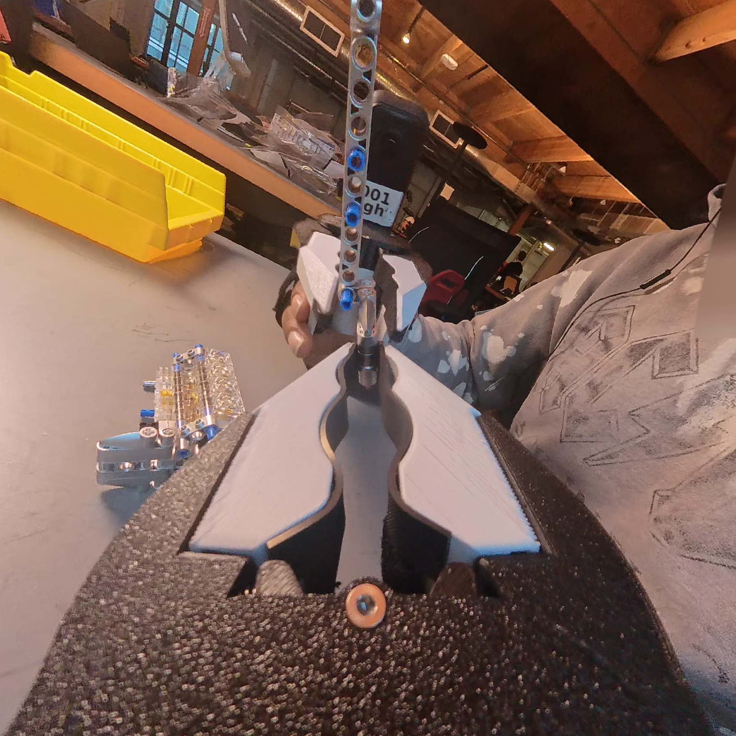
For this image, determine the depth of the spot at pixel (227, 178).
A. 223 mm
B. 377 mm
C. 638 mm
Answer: C. 638 mm
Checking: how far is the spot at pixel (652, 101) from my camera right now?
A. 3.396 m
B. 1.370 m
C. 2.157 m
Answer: A. 3.396 m
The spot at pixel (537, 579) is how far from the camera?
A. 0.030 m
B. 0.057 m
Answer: B. 0.057 m
